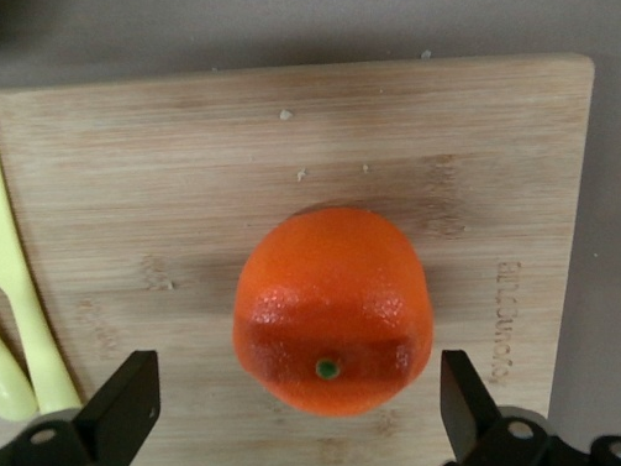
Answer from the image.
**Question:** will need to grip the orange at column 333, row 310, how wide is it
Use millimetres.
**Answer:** Around 68 mm, I'd say.

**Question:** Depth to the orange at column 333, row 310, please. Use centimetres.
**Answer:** I'd estimate 14.9 cm.

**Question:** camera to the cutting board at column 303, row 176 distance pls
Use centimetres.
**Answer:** Somewhere near 19.1 cm.

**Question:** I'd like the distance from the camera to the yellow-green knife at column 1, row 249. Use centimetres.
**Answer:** Somewhere near 20.1 cm.

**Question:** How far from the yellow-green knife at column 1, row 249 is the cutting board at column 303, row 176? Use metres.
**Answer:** Around 0.133 m, point to point.

